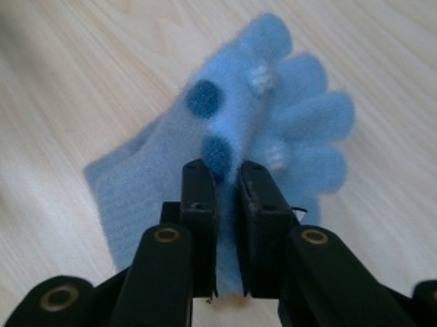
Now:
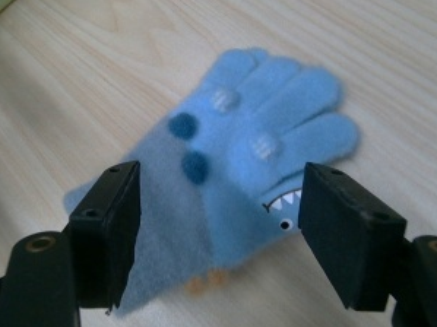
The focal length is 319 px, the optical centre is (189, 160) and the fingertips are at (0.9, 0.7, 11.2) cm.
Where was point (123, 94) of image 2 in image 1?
[127, 74]
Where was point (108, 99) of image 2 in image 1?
[113, 77]
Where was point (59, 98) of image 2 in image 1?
[67, 66]
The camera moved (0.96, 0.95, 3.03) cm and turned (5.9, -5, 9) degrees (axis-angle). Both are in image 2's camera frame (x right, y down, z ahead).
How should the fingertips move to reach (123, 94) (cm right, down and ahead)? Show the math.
Same point in image 1: (127, 74)
Lens distortion: small
Without the rotation = (127, 74) rotated by (-5.9, 5, -9) degrees = (147, 117)
Parallax in x = 147 - 123 = 24 px
Pixels from centre = 147 - 189 = -42 px
Depth = (focal length * move right - pixels from centre * move ahead) / parallax = (319 * 0.96 - (-42) * 3.03) / 24 = (306.24 - (-127.26)) / 24 = 433.5 / 24 = 18.1 cm
Right of the camera = (x - centre x) * depth / focal length = (123 - 189) * 18.1 / 319 = -3.7 cm
Down from the camera = (y - centre y) * depth / focal length = (94 - 160) * 18.1 / 319 = -3.7 cm
From the fingertips = (right, down, depth) - fingertips = (-3.7, -3.7, 18.1) - (0.9, 0.7, 11.2) = (-4.6, -4.4, 6.9) cm
Between the fingers? no
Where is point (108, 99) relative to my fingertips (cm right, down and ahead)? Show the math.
Same point in image 1: (113, 77)
Lens distortion: small
Without the rotation = (113, 77) rotated by (-5.9, 5, -9) degrees = (134, 123)
Parallax in x = 134 - 108 = 26 px
Pixels from centre = 134 - 189 = -55 px
Depth = (focal length * move right - pixels from centre * move ahead) / parallax = (319 * 0.96 - (-55) * 3.03) / 26 = (306.24 - (-166.65)) / 26 = 472.89 / 26 = 18.2 cm
Right of the camera = (x - centre x) * depth / focal length = (108 - 189) * 18.2 / 319 = -4.6 cm
Down from the camera = (y - centre y) * depth / focal length = (99 - 160) * 18.2 / 319 = -3.5 cm
From the fingertips = (right, down, depth) - fingertips = (-4.6, -3.5, 18.2) - (0.9, 0.7, 11.2) = (-5.5, -4.2, 7.0) cm
Between the fingers? no
